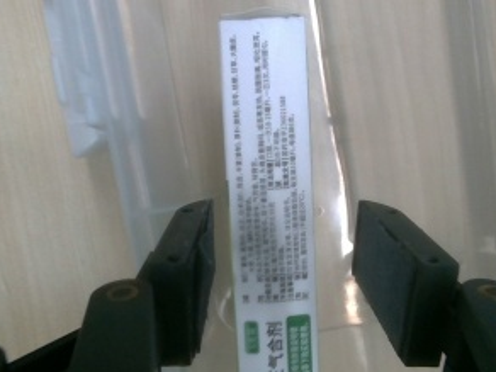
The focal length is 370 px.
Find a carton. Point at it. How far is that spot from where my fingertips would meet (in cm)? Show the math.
Where the fingertips would meet: at (279, 225), depth ≈ 11.2 cm
Carton: at (270, 128), depth ≈ 11.5 cm
Forward = object depth − fingertip depth = 11.5 − 11.2 = 0.3 cm
Right of the fingertips ≈ -0.3 cm
Down from the fingertips ≈ -3.0 cm
Straight-line distance = √(forward² + right² + down²) = √(0.3² + (-0.3)² + (-3.0)²) = 3.0 cm
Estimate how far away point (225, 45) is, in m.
0.11
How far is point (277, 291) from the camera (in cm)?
12.0
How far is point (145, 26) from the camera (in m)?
0.21
